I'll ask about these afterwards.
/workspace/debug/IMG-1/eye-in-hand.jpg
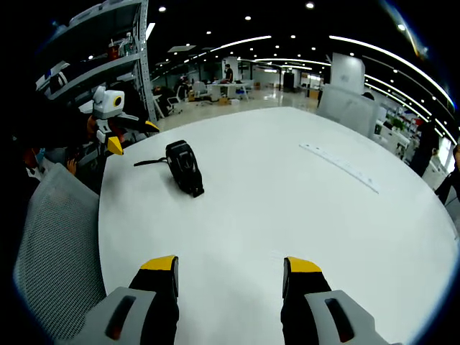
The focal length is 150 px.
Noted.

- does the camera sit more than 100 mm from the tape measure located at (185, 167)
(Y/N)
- Y.
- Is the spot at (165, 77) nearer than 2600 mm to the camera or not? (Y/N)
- N.
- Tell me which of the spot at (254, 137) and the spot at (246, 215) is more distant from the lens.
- The spot at (254, 137).
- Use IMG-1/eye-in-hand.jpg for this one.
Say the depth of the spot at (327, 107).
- 800 mm.
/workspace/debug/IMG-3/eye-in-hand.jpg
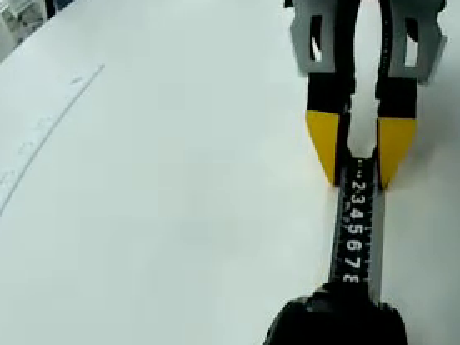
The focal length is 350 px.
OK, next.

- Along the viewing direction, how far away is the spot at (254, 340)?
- 167 mm.
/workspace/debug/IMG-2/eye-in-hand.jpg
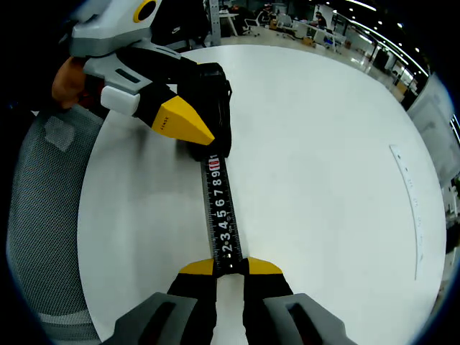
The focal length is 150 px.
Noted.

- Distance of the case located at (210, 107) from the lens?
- 115 mm.
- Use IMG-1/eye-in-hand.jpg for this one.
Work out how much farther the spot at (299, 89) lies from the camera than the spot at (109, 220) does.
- 4390 mm.
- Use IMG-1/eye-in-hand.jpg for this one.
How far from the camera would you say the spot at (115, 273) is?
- 152 mm.
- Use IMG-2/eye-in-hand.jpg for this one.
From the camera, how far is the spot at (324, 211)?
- 136 mm.
